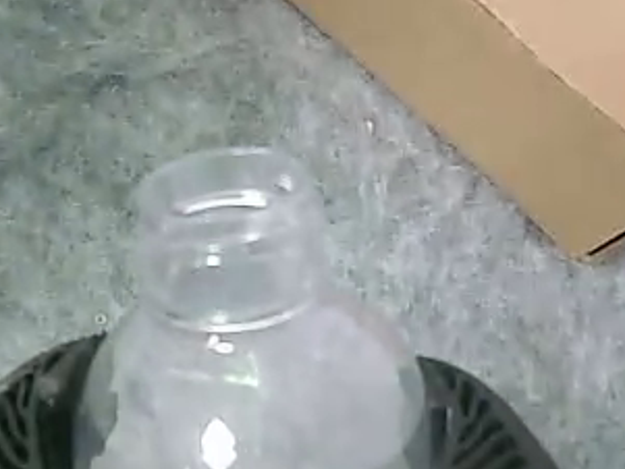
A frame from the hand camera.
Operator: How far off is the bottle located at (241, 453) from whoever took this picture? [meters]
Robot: Approximately 0.114m.
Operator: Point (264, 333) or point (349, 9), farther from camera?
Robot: Point (349, 9) sits farther back.
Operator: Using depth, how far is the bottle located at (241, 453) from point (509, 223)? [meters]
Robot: About 0.140m.
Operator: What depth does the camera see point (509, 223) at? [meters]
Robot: Around 0.238m.
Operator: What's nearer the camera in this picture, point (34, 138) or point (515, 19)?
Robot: Point (34, 138), it seems.
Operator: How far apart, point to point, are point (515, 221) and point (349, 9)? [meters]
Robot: Just about 0.067m.
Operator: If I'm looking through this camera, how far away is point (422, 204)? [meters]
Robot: 0.234m, roughly.
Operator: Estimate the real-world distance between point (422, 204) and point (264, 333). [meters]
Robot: I'd say 0.122m.
